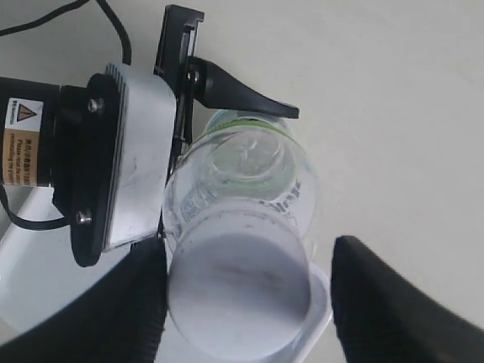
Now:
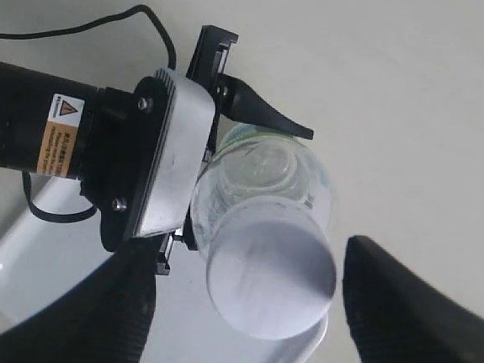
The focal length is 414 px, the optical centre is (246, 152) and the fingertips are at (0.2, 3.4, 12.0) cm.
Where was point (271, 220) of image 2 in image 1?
[237, 233]
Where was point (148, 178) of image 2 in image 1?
[110, 187]
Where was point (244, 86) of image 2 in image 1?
[216, 68]
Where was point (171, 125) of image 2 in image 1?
[126, 126]
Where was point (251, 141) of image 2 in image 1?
[224, 133]
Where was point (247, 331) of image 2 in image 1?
[220, 355]
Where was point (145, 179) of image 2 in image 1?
[107, 188]
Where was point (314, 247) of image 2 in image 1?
[286, 264]
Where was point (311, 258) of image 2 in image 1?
[281, 276]
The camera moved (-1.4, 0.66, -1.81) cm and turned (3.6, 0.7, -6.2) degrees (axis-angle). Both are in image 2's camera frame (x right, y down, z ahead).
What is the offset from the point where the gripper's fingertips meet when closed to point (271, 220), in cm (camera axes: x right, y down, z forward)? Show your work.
Match in image 1: (237, 233)
Lens distortion: small
Without the rotation = (237, 233) rotated by (-3.6, -0.7, 6.2) degrees = (222, 259)
Shift in x = 222 − 271 = -49 px
Pixels from centre = 222 − 246 = -24 px
Depth = (focal length × move right − pixels from centre × move ahead) / shift = (414 × (-1.4) − (-24) × (-1.81)) / (-49) = (-579.6 − 43.44) / (-49) = -623.04 / (-49) = 12.7 cm
Right of the camera = (x − centre x) × depth / focal length = (271 − 246) × 12.7 / 414 = 0.8 cm
Down from the camera = (y − centre y) × depth / focal length = (220 − 152) × 12.7 / 414 = 2.1 cm
From the fingertips = (right, down, depth) − fingertips = (0.8, 2.1, 12.7) − (0.2, 3.4, 12.0) = (0.6, -1.3, 0.7) cm
Between the fingers? maybe
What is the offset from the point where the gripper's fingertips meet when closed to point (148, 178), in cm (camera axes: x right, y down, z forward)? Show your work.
Match in image 1: (110, 187)
Lens distortion: small
Without the rotation = (110, 187) rotated by (-3.6, -0.7, 6.2) degrees = (99, 198)
Shift in x = 99 − 148 = -49 px
Pixels from centre = 99 − 246 = -147 px
Depth = (focal length × move right − pixels from centre × move ahead) / shift = (414 × (-1.4) − (-147) × (-1.81)) / (-49) = (-579.6 − 266.07) / (-49) = -845.67 / (-49) = 17.3 cm
Right of the camera = (x − centre x) × depth / focal length = (148 − 246) × 17.3 / 414 = -4.1 cm
Down from the camera = (y − centre y) × depth / focal length = (178 − 152) × 17.3 / 414 = 1.1 cm
From the fingertips = (right, down, depth) − fingertips = (-4.1, 1.1, 17.3) − (0.2, 3.4, 12.0) = (-4.3, -2.3, 5.3) cm
Between the fingers? no
